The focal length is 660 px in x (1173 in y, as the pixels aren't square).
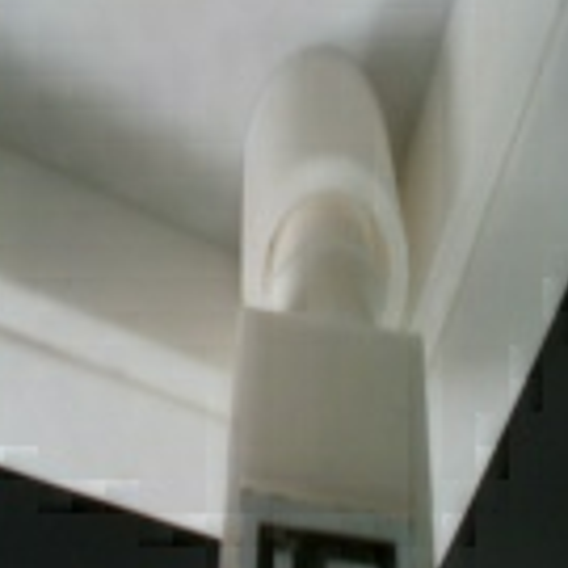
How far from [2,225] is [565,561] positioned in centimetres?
17.0

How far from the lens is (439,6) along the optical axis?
133mm

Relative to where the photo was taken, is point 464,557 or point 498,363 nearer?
point 498,363

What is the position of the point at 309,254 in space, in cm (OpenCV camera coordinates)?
(0.4, -0.3, 10.8)

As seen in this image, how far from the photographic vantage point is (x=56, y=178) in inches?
5.49

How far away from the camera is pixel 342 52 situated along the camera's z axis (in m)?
0.135

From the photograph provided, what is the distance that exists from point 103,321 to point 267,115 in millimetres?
39

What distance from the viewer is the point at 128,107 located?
0.137 m

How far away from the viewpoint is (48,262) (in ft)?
0.421

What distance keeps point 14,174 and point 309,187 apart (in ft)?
0.204

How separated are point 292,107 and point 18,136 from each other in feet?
0.187

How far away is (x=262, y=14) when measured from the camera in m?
0.132

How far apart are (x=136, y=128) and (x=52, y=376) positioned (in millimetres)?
33

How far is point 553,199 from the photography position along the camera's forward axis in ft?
0.407

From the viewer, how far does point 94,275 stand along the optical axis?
0.131 meters

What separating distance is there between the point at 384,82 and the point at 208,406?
52mm

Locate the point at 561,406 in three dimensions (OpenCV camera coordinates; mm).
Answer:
(75, 19, 181)

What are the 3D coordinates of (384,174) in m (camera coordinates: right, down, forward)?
(0.018, -0.011, 0.122)

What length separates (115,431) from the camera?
0.444ft
